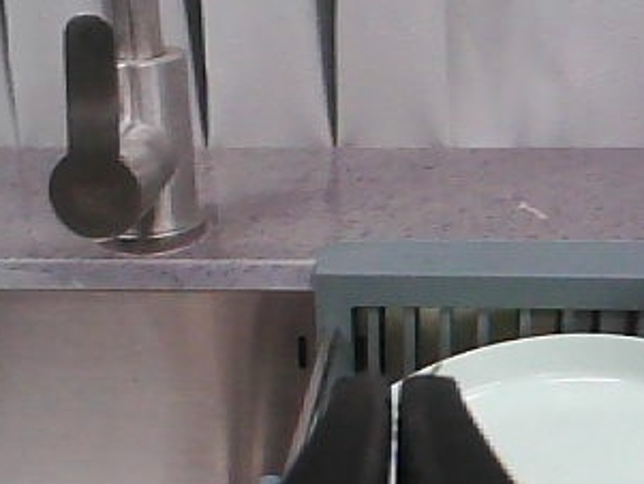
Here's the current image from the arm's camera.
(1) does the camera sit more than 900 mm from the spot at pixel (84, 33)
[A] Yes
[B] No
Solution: B
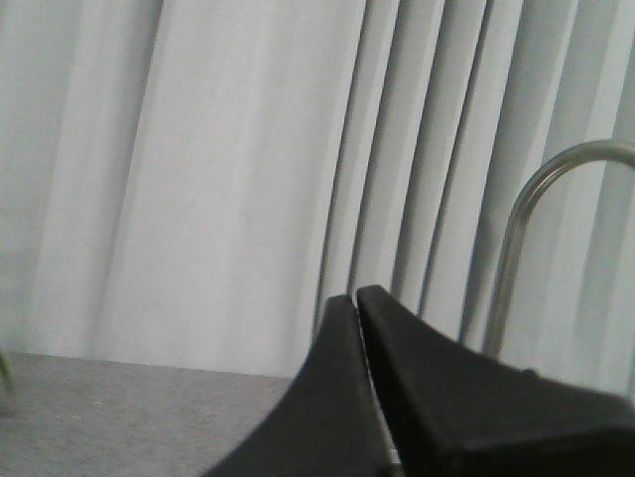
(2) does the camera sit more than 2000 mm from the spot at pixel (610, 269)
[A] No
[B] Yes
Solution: A
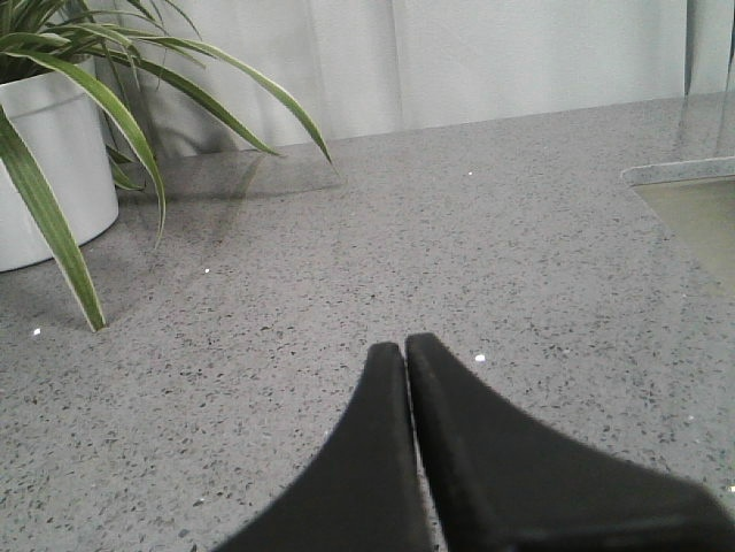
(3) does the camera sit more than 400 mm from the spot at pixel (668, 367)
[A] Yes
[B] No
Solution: B
